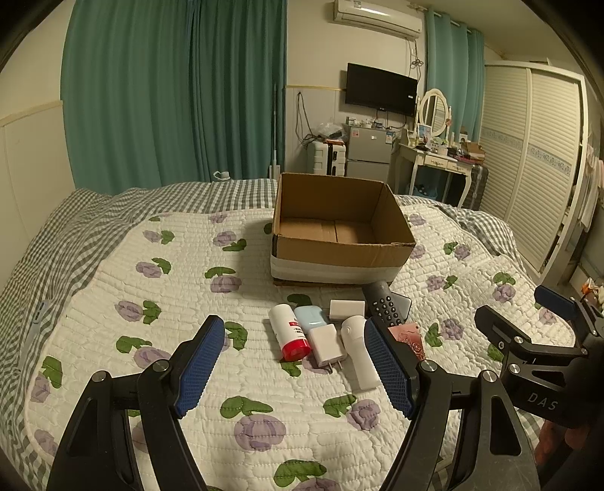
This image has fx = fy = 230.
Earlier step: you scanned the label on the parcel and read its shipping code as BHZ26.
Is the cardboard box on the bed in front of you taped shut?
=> No, the cardboard box is open at the top.
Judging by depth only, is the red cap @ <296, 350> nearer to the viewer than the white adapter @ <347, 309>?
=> yes
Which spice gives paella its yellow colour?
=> Saffron
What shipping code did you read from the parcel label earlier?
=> The shipping code I read was BHZ26.
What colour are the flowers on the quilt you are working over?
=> Purple
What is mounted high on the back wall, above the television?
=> An air conditioner
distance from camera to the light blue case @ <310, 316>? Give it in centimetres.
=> 33.0
